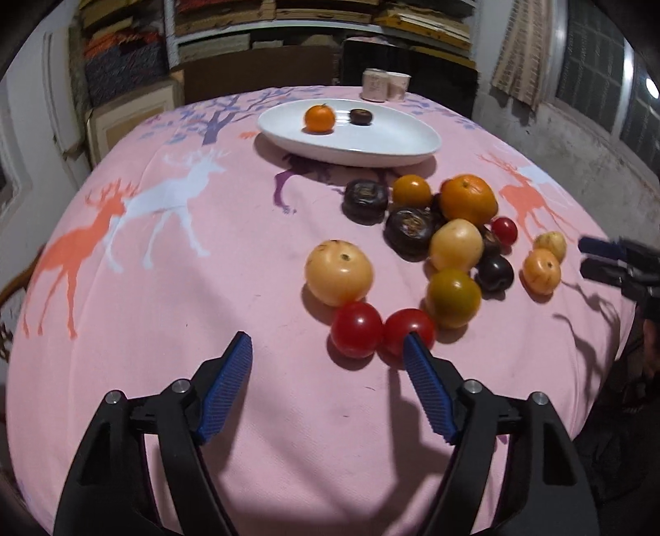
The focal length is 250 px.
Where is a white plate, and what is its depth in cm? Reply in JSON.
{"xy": [395, 140], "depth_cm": 33.6}
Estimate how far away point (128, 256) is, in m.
0.169
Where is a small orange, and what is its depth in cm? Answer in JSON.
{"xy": [319, 118], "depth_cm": 30.4}
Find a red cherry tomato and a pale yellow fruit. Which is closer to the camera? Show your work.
Red cherry tomato: pixel (356, 332), depth ≈ 12.1 cm
Pale yellow fruit: pixel (457, 244), depth ≈ 15.5 cm
Comparison: 12.1 < 15.5
Closer to the camera: red cherry tomato
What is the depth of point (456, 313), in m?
0.132
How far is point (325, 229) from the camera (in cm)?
20.3
